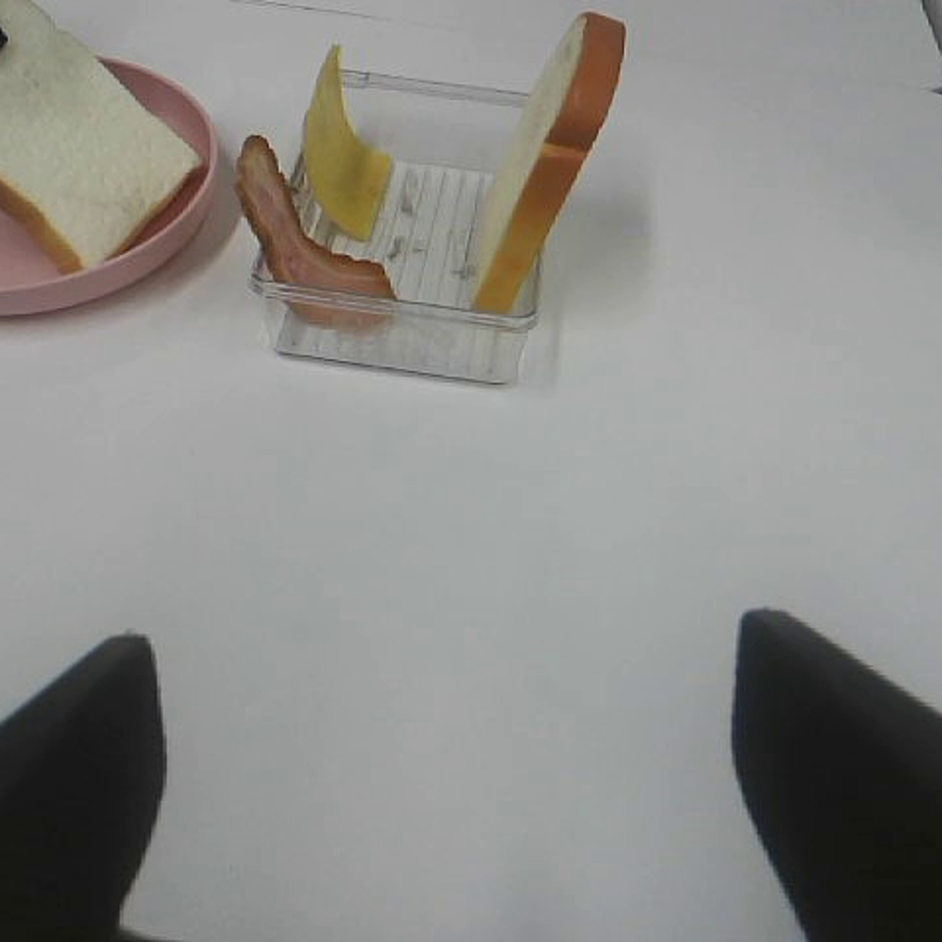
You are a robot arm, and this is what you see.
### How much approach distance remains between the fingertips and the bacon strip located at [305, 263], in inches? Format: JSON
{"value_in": 14.2}

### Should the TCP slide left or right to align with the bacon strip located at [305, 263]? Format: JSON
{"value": "left"}

